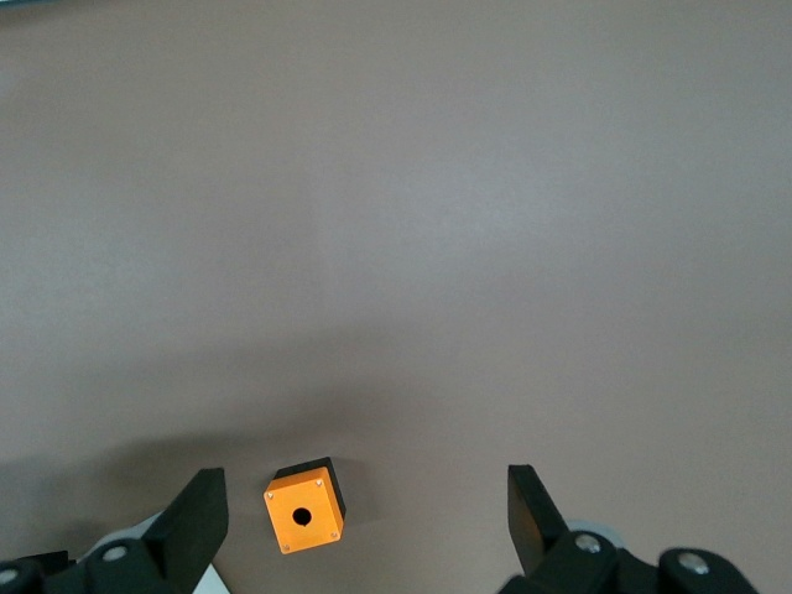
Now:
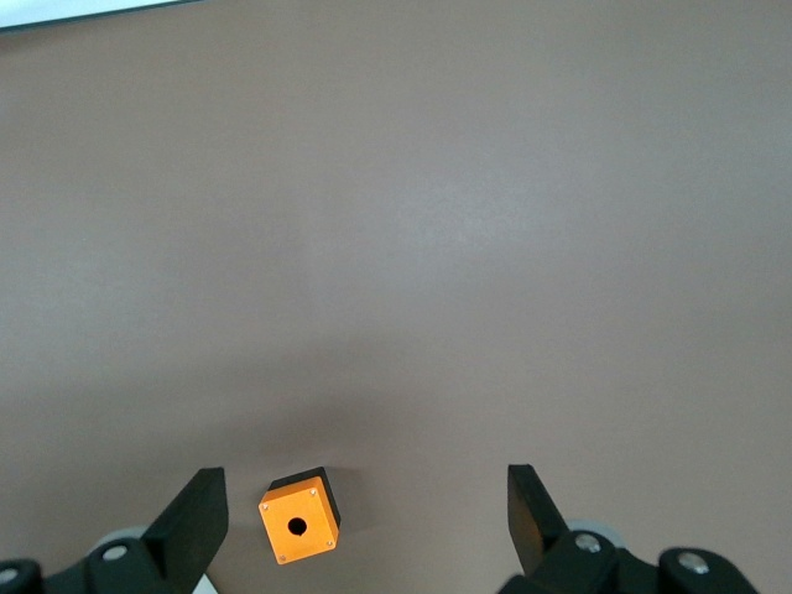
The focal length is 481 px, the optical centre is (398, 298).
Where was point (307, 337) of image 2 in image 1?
[317, 325]
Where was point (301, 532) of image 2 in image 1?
[305, 522]
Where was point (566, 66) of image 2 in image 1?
[594, 52]
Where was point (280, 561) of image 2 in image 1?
[284, 550]
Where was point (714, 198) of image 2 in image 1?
[744, 195]
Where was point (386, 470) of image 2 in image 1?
[394, 463]
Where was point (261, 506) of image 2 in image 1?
[266, 495]
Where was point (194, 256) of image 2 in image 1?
[205, 240]
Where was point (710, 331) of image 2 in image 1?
[733, 332]
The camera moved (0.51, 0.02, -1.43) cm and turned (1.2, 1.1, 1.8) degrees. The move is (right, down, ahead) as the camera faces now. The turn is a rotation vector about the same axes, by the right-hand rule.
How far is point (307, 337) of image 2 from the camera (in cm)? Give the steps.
Match in image 1: (317, 325)
Lens distortion: small
Without the rotation = (317, 325) rotated by (-1.2, -1.1, -1.8) degrees = (308, 338)
Parallax in x = 308 - 307 = 1 px, too small to triangulate
Depth: about 60.6 cm
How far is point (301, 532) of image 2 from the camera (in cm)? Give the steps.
Match in image 1: (305, 522)
Lens distortion: small
Without the rotation = (305, 522) rotated by (-1.2, -1.1, -1.8) degrees = (302, 538)
Parallax in y = 538 - 532 = 6 px, too small to triangulate
Depth: about 56.6 cm
